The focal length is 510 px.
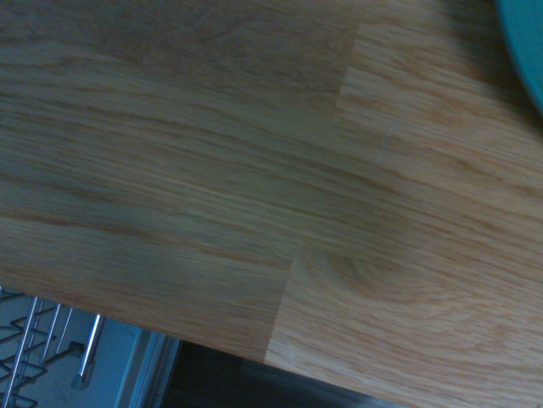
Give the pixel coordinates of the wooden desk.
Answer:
(211,170)

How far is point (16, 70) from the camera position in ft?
0.757
